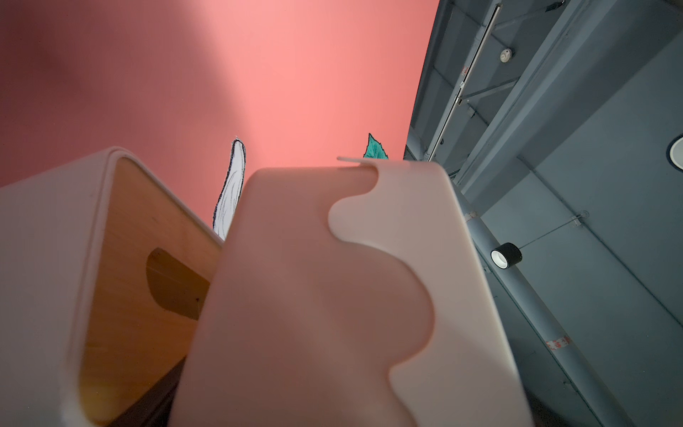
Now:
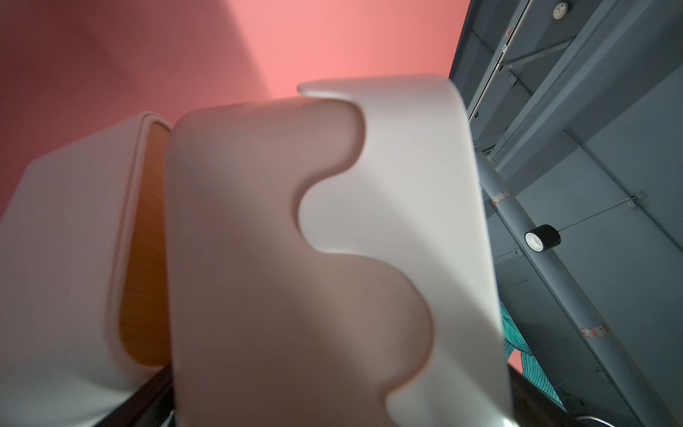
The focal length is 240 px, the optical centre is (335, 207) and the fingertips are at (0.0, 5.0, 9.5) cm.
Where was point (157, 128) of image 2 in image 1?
[126, 164]
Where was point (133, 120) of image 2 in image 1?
[100, 157]
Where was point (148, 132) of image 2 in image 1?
[114, 170]
